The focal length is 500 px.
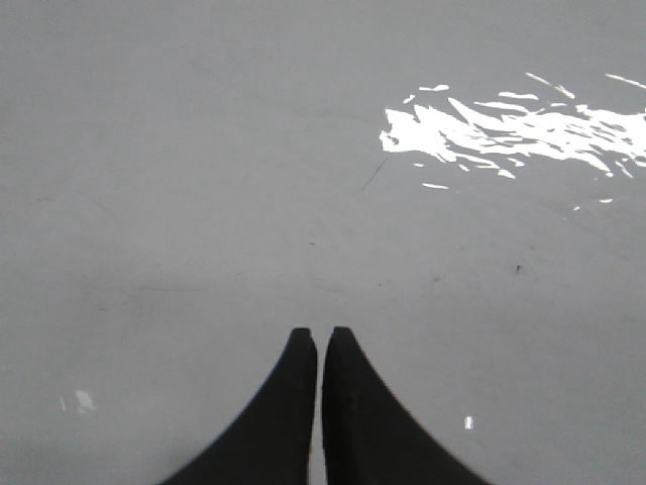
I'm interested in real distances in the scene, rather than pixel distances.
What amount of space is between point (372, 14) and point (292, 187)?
8.5 cm

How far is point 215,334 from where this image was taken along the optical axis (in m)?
0.18

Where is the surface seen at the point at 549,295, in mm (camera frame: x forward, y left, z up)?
(188, -85, -27)

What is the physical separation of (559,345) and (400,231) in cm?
7.0

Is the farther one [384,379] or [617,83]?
[617,83]

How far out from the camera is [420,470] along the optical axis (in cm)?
6.4

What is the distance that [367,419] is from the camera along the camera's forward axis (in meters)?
0.08

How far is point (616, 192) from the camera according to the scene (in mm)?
198

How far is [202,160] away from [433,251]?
9.8 centimetres

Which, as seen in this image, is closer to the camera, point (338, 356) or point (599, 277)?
point (338, 356)

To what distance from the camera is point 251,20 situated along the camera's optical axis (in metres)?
0.21

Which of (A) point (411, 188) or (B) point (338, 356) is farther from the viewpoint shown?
(A) point (411, 188)

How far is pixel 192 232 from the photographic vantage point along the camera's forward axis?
194mm

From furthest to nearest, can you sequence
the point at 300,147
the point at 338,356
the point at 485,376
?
1. the point at 300,147
2. the point at 485,376
3. the point at 338,356

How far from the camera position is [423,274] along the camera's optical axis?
19.0cm

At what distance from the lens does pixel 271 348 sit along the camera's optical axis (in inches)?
7.23

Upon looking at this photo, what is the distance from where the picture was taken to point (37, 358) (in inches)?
7.21

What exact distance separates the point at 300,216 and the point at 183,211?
0.151 ft

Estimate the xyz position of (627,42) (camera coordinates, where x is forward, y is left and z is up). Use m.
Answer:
(0.214, -0.129, 0.076)

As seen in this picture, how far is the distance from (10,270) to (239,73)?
0.385 ft

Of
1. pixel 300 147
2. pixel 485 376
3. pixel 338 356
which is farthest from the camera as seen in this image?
pixel 300 147

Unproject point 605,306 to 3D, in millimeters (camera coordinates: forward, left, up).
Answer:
(187, -105, -31)

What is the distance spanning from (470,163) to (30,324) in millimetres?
179
